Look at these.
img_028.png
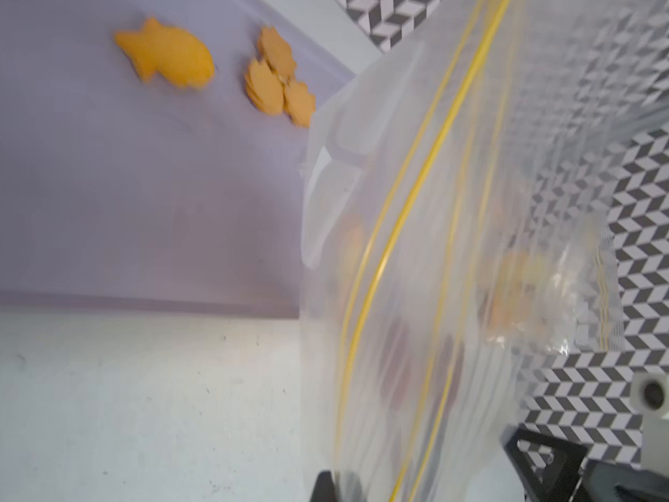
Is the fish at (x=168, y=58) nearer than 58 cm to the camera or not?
Yes
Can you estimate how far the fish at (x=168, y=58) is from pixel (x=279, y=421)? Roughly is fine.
27 cm
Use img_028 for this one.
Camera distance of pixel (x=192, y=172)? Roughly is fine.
26 cm
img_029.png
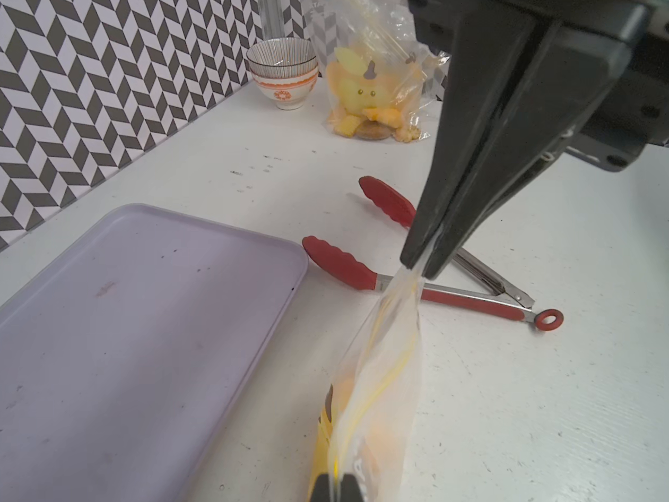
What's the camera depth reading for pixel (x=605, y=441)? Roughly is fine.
26 cm
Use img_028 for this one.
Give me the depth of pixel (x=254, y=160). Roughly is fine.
31 cm
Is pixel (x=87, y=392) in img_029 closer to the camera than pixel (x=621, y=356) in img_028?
Yes
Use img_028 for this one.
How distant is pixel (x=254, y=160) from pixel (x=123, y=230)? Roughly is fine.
13 cm
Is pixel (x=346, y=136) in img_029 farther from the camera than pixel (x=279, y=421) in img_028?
Yes
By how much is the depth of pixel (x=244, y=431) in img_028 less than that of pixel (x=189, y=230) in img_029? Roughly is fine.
15 cm
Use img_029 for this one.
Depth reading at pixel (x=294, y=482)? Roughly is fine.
24 cm
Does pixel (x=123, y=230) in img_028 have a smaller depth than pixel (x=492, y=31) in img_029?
No
